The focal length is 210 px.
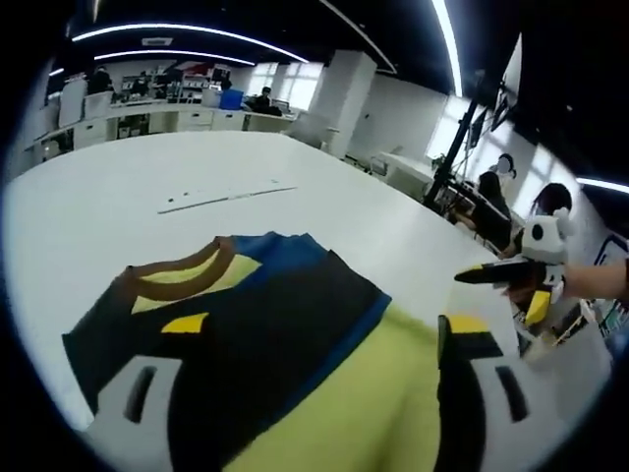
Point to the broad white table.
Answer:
[118,197]

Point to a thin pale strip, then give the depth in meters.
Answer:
[227,198], 0.317 meters

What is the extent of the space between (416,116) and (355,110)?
1.392 m

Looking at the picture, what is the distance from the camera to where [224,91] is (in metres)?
1.759

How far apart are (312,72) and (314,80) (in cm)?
29.4

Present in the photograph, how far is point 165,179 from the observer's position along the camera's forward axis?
0.988ft

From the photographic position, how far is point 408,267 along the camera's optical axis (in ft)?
1.029

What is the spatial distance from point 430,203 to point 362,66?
3907mm

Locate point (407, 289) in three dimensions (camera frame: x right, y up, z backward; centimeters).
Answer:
(11.6, -8.3, -26.5)

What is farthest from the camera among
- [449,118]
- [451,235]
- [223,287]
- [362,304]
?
[449,118]

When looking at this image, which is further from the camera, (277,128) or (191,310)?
(277,128)

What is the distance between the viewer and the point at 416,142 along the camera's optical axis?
3959mm

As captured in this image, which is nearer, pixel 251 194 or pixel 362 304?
pixel 362 304

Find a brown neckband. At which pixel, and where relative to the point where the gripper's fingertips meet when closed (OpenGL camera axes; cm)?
(224, 261), offset (-9.9, 1.9, -6.8)

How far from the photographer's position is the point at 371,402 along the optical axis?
121mm

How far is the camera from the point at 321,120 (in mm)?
2609

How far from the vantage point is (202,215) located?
258 millimetres

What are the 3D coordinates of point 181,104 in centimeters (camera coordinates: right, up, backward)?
(-181.2, 159.1, -179.1)

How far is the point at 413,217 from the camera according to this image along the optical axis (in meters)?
0.532

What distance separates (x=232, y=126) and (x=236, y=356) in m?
2.344
